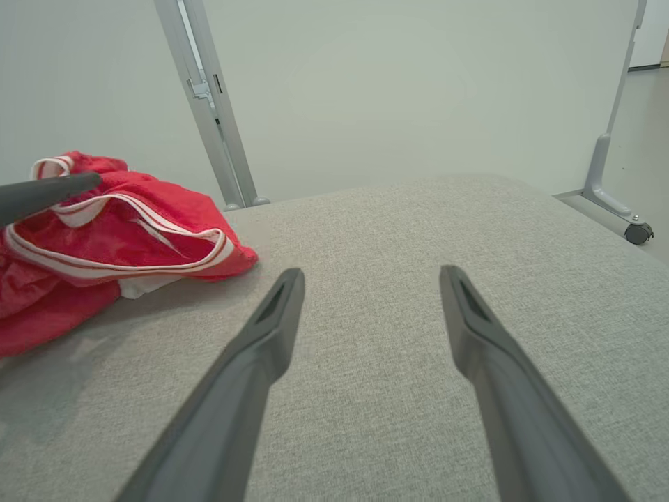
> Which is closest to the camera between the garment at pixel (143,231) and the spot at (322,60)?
The garment at pixel (143,231)
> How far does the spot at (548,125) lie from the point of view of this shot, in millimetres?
Approx. 830 mm
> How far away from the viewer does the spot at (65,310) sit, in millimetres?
Approx. 260 mm
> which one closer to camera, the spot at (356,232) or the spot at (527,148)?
The spot at (356,232)
